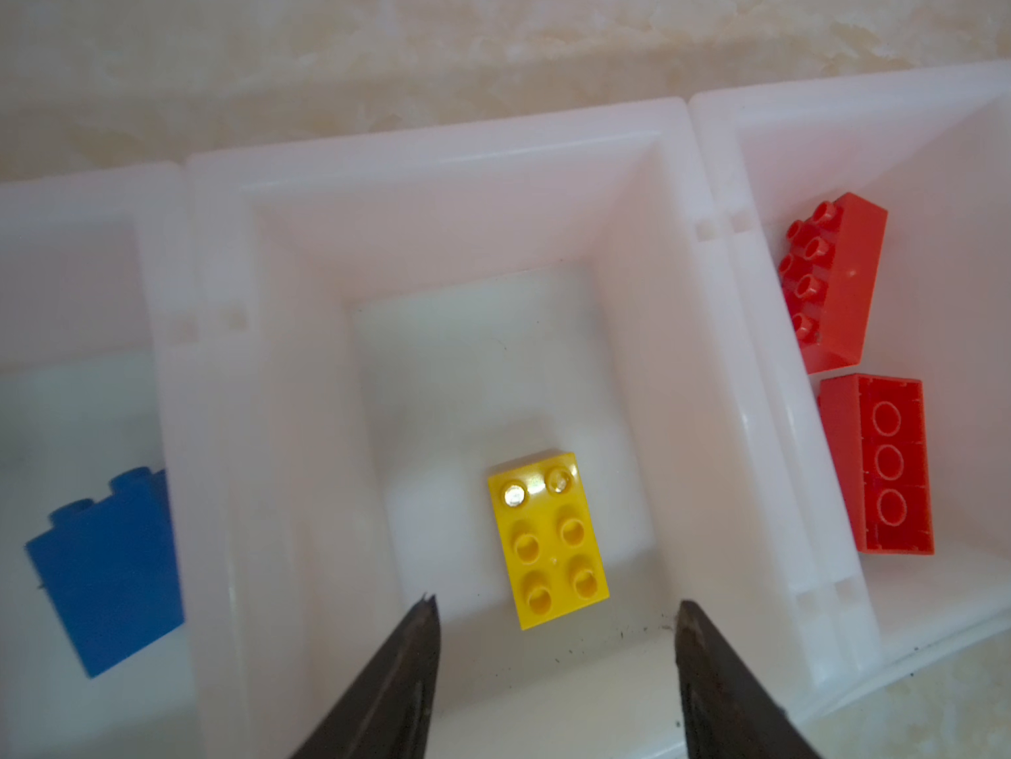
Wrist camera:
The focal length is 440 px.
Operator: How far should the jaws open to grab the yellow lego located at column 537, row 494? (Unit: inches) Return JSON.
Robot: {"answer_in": 1.2}
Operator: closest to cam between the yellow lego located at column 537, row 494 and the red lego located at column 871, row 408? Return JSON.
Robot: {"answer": "yellow lego"}
